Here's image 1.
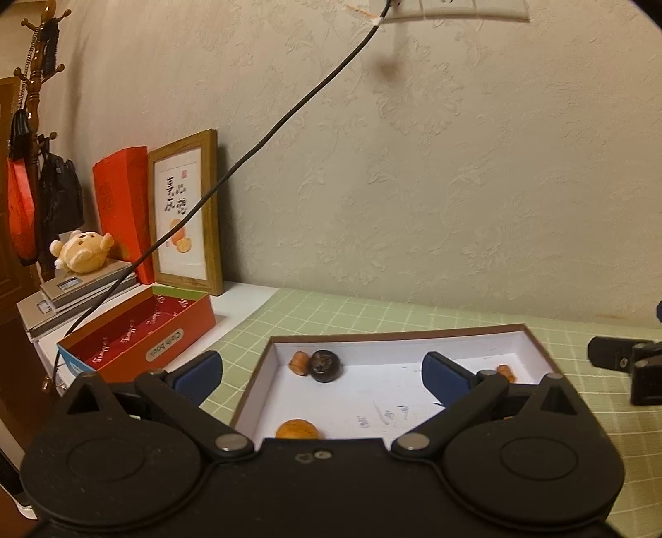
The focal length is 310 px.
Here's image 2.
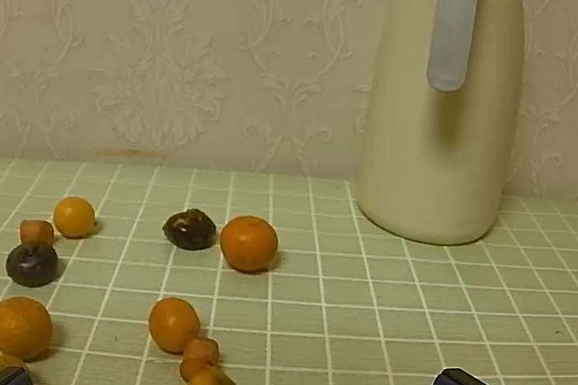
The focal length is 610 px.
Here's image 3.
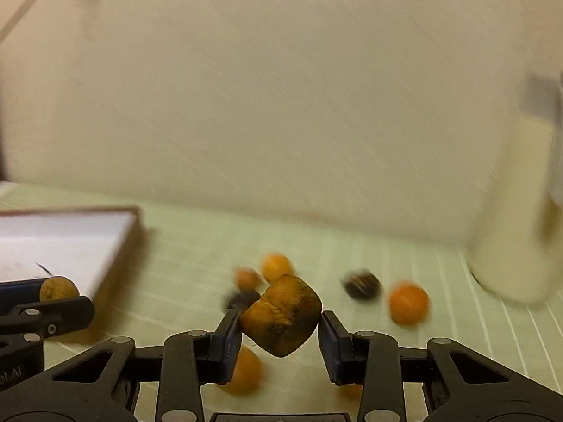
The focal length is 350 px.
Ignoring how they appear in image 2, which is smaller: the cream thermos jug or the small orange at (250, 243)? the small orange
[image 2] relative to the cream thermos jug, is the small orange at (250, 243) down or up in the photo down
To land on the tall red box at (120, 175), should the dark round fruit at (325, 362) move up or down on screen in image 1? up
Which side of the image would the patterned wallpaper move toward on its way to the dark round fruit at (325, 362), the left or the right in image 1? left
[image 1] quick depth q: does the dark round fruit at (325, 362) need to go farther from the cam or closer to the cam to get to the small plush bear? farther
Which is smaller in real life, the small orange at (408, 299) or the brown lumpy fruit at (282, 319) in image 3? the brown lumpy fruit
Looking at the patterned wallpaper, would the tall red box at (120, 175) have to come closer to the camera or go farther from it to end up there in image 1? closer
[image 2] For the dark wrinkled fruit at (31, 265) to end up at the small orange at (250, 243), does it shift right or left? right
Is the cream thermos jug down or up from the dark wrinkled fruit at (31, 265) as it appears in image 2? up
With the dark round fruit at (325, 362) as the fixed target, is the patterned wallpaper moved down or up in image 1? down
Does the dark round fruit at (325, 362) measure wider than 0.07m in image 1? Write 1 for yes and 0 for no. 0
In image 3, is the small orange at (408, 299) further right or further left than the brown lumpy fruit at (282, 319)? right
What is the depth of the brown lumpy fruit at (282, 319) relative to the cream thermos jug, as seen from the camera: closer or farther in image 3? closer
